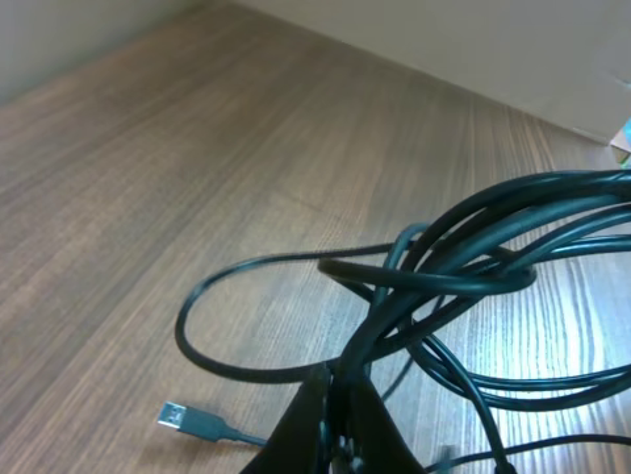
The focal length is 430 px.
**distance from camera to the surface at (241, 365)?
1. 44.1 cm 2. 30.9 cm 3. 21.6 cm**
2. 30.9 cm

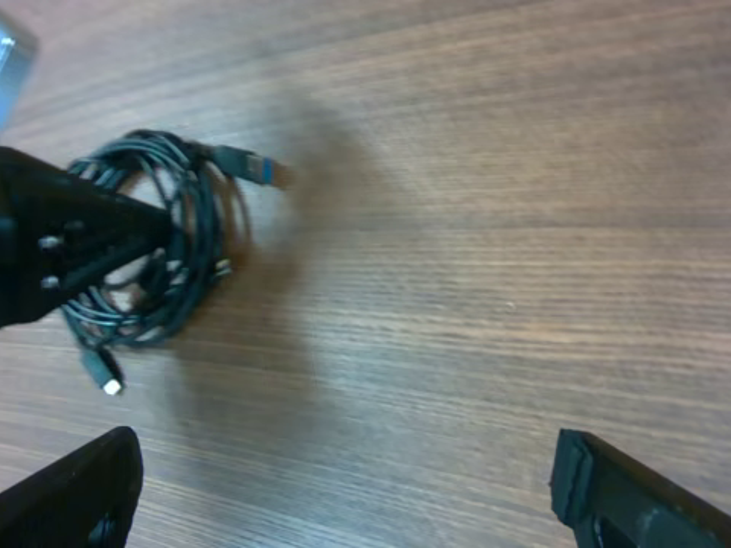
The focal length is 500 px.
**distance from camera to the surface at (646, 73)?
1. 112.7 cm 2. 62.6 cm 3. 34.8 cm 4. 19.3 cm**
4. 19.3 cm

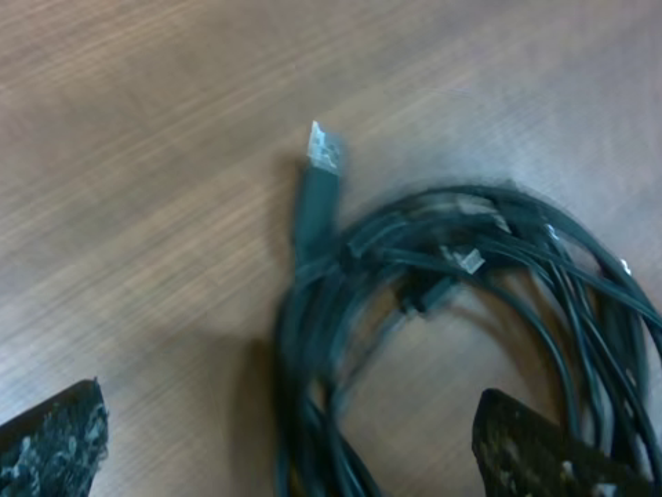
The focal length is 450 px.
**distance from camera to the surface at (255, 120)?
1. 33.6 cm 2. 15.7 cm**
2. 15.7 cm

